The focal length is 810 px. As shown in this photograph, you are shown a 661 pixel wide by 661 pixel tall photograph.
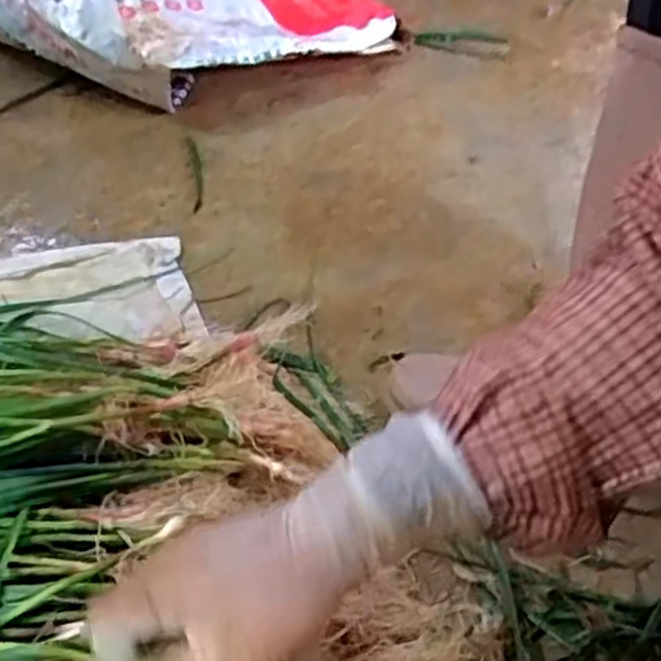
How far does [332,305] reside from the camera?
78.2cm

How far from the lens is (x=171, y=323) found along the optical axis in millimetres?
745

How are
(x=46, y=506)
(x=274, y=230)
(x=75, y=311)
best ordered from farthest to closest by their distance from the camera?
1. (x=274, y=230)
2. (x=75, y=311)
3. (x=46, y=506)

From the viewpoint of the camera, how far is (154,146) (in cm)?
97.6

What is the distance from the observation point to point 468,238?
2.828 feet

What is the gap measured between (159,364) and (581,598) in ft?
1.171

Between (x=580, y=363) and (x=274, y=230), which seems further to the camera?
(x=274, y=230)

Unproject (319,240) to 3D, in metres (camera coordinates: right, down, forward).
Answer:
(-0.012, -0.093, 0.852)

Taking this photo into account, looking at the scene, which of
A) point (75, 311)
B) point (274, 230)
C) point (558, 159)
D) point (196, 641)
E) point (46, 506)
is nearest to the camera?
point (196, 641)

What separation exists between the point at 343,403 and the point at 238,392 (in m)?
0.094

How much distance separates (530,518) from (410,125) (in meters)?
0.740

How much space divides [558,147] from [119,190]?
511mm

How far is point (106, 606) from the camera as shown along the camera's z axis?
1.206 ft

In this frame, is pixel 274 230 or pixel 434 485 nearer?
pixel 434 485

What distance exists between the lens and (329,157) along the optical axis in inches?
37.89

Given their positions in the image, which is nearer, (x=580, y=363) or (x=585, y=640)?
(x=580, y=363)

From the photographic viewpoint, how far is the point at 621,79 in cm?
51.2

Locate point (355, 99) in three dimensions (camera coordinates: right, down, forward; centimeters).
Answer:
(3.2, -29.9, 107.4)

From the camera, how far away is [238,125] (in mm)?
1027

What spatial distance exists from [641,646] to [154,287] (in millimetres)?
519

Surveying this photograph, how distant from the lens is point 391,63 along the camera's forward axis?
1134 millimetres

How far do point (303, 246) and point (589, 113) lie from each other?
1.419 feet

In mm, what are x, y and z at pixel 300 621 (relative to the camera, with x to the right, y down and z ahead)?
(-12, 120, 328)
